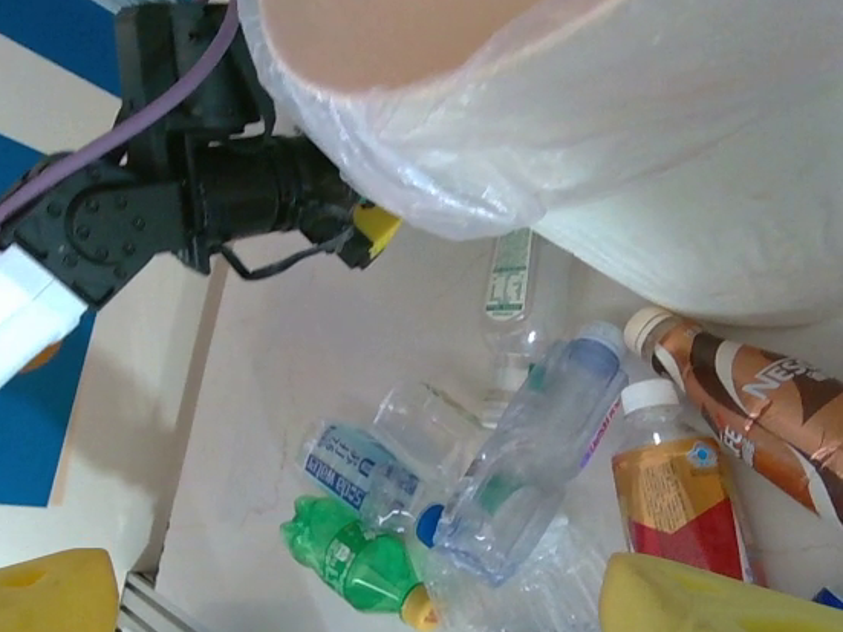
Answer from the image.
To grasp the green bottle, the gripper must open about 55 millimetres.
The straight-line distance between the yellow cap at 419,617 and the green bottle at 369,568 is 52 millimetres.
